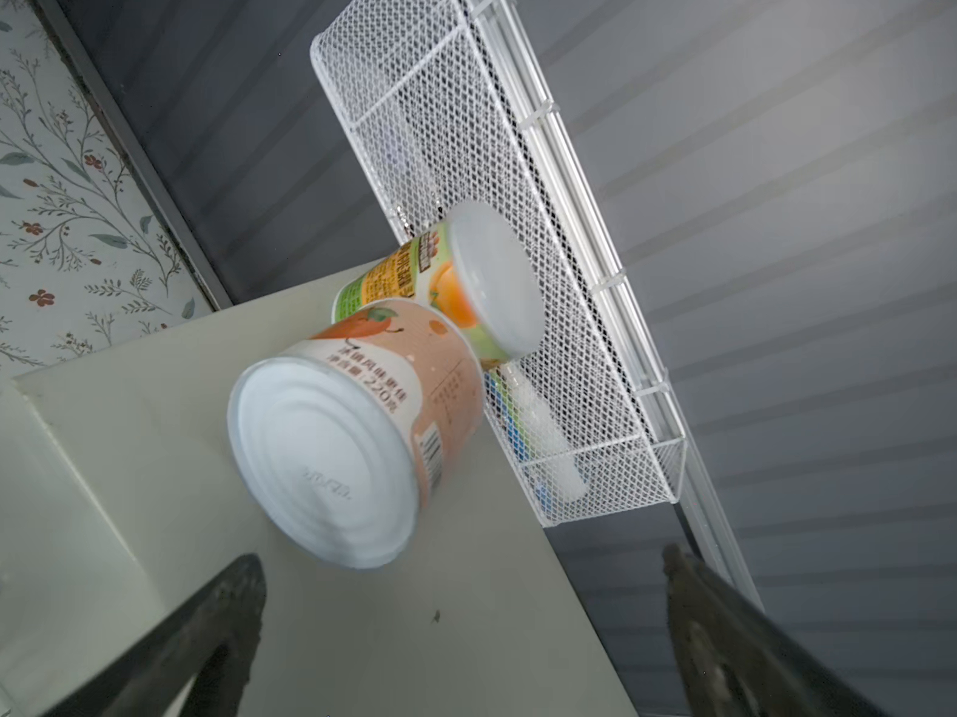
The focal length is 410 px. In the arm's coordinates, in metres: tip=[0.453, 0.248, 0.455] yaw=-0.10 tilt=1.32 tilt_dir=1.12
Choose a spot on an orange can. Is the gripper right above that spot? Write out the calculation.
Orange can: pixel (342, 431)
Going straight down, the gripper lands at: (33, 649)
Offset right in the picture ≈ -0.014 m (as if seen from straight overhead; perspective puts the point's pixel right of the landing spot)
Offset up in the picture ≈ 0.040 m
Picture right, in the arm's axes = (cos(yaw), sin(yaw)) = (cos(-0.10), sin(-0.10)) = (0.995, -0.100)
Picture up, in the arm's axes = (-sin(yaw), cos(yaw)) = (0.100, 0.995)
Move = offset right · picture right + offset up · picture up = -0.014 · (0.995, -0.100) + 0.040 · (0.100, 0.995) = (-0.010, 0.041) m
New position = tip + move = (0.453, 0.248) + (-0.010, 0.041) = (0.443, 0.289) m
Distance to move = √((-0.010)² + 0.041²) = 0.042 m
Lined up (within 0.02 m)? 0.042 ≥ 0.02, so no
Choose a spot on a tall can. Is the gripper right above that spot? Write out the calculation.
Tall can: pixel (487, 279)
Going straight down, the gripper lands at: (33, 649)
Offset right in the picture ≈ 0.019 m
Offset up in the picture ≈ 0.111 m
Picture right, in the arm's axes = (cos(yaw), sin(yaw)) = (cos(-0.10), sin(-0.10)) = (0.995, -0.100)
Picture up, in the arm's axes = (-sin(yaw), cos(yaw)) = (0.100, 0.995)
Move = offset right · picture right + offset up · picture up = 0.019 · (0.995, -0.100) + 0.111 · (0.100, 0.995) = (0.030, 0.109) m
New position = tip + move = (0.453, 0.248) + (0.030, 0.109) = (0.483, 0.357) m
Distance to move = √(0.030² + 0.109²) = 0.113 m
Lined up (within 0.02 m)? 0.113 ≥ 0.02, so no
